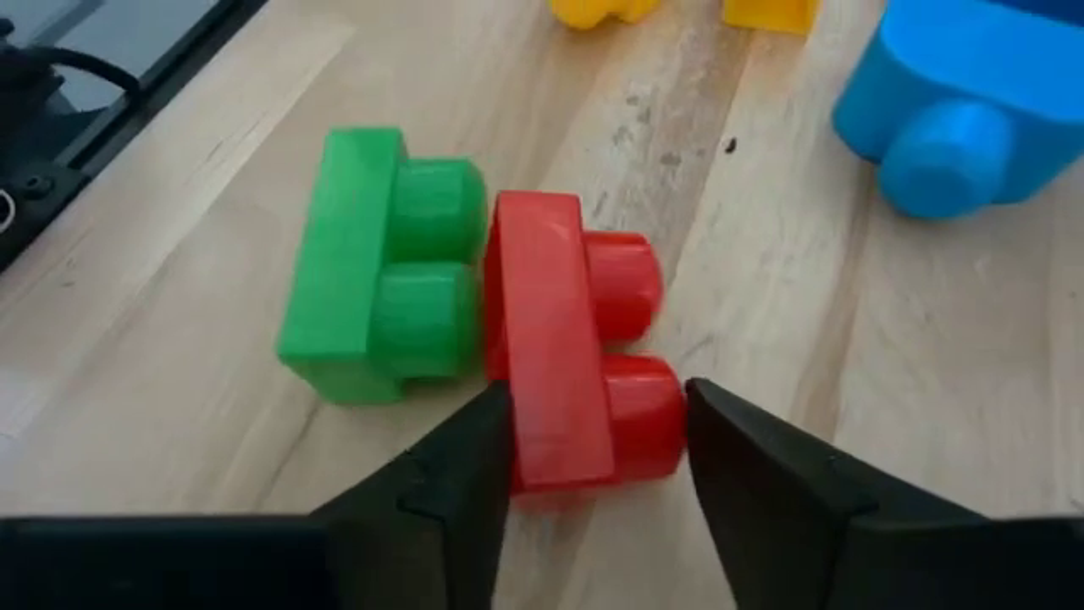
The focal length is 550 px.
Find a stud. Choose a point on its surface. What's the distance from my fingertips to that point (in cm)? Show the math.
Where the fingertips would meet: pixel (598, 402), depth ≈ 10.9 cm
Stud: pixel (659, 415), depth ≈ 10.3 cm
Ahead = object depth - fingertip depth = 10.3 - 10.9 = -0.6 cm
Right of the fingertips ≈ 1.1 cm
Down from the fingertips ≈ 0.2 cm
Straight-line distance = √(ahead² + right² + down²) = √((-0.6)² + 1.1² + 0.2²) = 1.3 cm
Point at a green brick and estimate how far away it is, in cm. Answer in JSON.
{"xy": [381, 261], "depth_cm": 11.3}
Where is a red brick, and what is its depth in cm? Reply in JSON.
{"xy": [568, 363], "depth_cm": 10.1}
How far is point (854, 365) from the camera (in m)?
0.132
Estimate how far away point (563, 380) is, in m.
0.099
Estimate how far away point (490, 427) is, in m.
0.082
